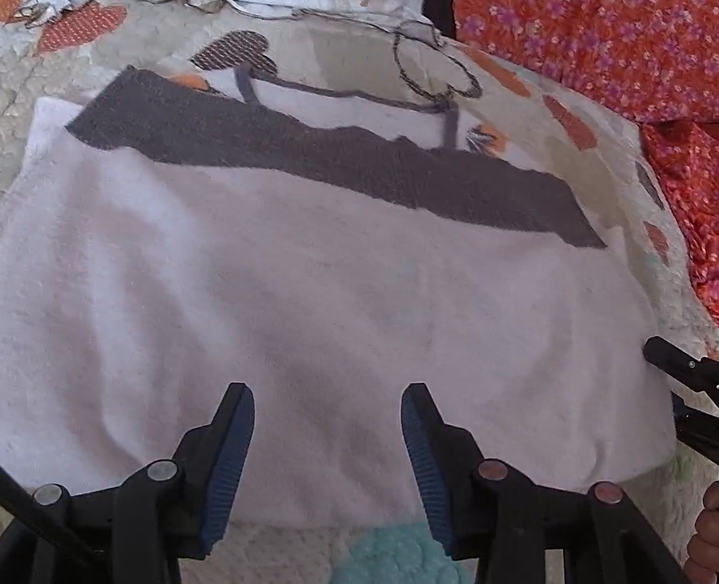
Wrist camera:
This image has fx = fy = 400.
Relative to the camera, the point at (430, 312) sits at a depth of 22 centimeters.
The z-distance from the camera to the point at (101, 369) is 14 centimeters.
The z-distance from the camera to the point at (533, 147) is 36 centimeters.
